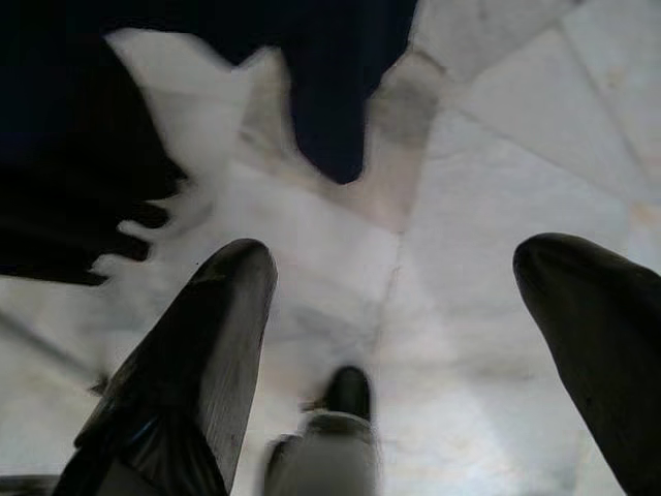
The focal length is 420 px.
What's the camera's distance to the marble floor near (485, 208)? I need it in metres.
0.653 m
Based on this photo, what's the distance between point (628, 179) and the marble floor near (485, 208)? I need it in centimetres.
23.4 cm
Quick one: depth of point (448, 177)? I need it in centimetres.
66.3 cm
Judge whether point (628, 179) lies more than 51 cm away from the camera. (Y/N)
Y
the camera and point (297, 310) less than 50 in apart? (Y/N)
Y
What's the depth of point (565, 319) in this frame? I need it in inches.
3.2 in
